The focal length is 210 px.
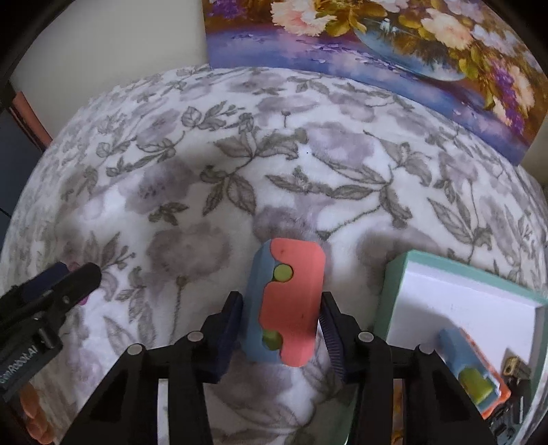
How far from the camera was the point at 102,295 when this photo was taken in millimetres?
128

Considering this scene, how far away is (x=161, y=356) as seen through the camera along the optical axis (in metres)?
0.067

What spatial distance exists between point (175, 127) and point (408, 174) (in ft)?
0.800

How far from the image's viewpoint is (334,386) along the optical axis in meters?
0.104

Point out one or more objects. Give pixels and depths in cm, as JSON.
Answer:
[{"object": "coral-and-blue rounded toy block", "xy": [288, 301], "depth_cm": 10.5}]

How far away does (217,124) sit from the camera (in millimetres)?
186

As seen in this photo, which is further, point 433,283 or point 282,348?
point 433,283

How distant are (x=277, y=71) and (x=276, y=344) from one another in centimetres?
32.0

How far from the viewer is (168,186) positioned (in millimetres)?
160

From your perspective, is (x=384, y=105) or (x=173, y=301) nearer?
(x=173, y=301)

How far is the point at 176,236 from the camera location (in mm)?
144

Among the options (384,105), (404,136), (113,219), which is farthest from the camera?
(384,105)

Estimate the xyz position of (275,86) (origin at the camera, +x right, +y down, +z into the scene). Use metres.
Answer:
(-0.003, -0.191, 0.209)

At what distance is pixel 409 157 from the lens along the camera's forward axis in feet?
0.517

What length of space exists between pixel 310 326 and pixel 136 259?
0.135 meters

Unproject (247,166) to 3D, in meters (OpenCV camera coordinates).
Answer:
(-0.025, -0.060, 0.161)

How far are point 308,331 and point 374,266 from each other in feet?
0.208

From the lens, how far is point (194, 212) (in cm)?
15.0
